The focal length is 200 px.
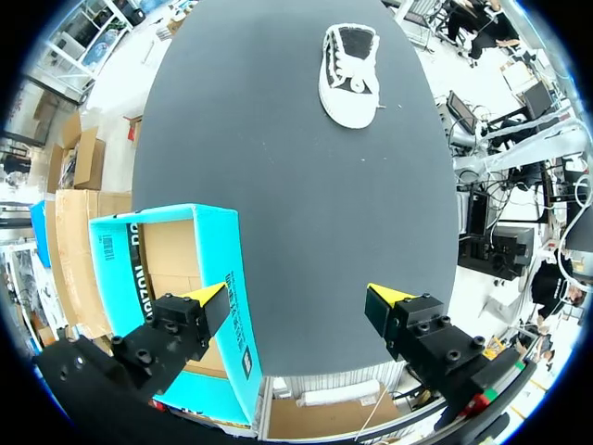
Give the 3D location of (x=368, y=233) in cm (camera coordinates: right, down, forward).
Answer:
(11.8, 2.6, 31.7)

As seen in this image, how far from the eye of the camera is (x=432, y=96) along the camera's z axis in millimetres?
317

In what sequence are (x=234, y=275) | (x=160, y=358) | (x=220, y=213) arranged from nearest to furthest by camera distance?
(x=160, y=358), (x=220, y=213), (x=234, y=275)

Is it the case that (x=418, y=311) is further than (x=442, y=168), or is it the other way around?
(x=442, y=168)

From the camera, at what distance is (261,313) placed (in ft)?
1.036

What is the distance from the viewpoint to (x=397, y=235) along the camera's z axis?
318mm

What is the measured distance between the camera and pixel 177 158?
309 mm

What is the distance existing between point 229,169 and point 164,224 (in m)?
0.164

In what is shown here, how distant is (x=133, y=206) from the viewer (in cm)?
30.9

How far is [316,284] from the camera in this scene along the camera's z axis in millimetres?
316

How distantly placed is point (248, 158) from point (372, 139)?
21.9cm

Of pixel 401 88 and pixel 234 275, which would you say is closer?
pixel 234 275

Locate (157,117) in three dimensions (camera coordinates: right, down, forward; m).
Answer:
(-0.308, -0.221, 0.306)

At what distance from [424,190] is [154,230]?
52.7 centimetres

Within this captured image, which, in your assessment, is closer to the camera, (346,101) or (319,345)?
(346,101)

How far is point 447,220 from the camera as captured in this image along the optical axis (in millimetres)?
321

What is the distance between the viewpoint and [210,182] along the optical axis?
311 mm

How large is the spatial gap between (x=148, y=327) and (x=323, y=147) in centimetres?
32.4

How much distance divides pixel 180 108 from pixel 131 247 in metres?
0.290

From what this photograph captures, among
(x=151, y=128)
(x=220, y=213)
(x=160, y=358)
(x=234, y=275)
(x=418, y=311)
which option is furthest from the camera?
(x=151, y=128)

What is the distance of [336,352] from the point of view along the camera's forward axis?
0.319 m

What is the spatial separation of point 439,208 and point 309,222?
267 millimetres

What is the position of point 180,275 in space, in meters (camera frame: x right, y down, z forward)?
(-0.219, 0.108, 0.305)
